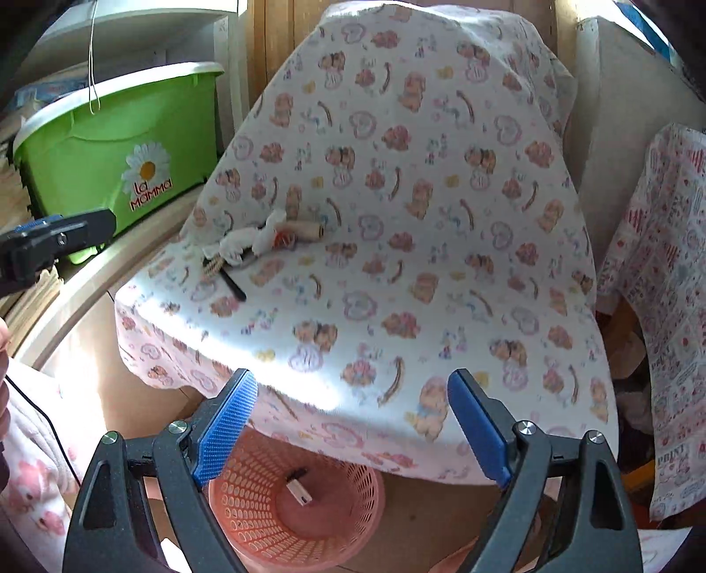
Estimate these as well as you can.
how far away is the pink perforated plastic basket from the camera in this shot
Answer:
41.9 centimetres
what's the real distance the spot at pixel 534,211 to the spot at pixel 414,492
Answer:
54.3 centimetres
Depth of the spot at pixel 232,263 from the viewer?
Answer:
29.0 centimetres
